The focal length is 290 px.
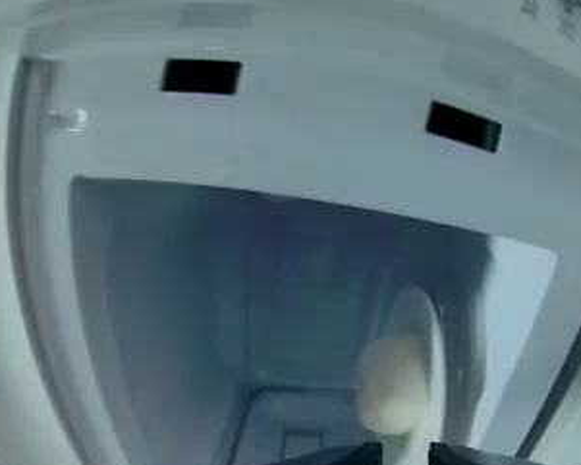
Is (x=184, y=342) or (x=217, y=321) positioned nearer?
(x=184, y=342)

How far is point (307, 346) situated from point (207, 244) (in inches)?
7.30

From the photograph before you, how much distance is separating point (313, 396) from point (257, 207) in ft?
0.86

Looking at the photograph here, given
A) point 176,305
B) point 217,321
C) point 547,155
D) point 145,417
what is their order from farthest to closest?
1. point 217,321
2. point 176,305
3. point 145,417
4. point 547,155

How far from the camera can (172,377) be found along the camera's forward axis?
0.24 meters

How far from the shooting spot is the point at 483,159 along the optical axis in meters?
0.08

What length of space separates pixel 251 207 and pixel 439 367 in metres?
0.27

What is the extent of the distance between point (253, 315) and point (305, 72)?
1.067 feet

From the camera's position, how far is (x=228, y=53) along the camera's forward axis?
0.09 m

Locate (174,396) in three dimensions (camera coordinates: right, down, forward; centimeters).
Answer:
(-10.8, 13.2, 23.7)

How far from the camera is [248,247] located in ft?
1.16

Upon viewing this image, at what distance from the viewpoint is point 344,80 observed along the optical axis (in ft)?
0.28

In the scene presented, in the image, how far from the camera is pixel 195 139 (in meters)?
0.10

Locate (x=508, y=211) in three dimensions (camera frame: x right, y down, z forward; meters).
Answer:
(0.071, -0.011, 0.080)

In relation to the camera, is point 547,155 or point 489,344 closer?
point 547,155

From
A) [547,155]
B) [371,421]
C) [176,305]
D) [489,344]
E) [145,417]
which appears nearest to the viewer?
[547,155]

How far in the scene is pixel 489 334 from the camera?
11.5 cm

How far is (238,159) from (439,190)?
0.203ft

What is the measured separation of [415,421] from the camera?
0.456ft

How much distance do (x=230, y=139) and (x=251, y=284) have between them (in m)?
0.28

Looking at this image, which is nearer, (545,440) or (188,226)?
(545,440)

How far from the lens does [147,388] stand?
205 millimetres

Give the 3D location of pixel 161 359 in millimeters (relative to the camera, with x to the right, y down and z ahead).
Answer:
(-108, 94, 228)
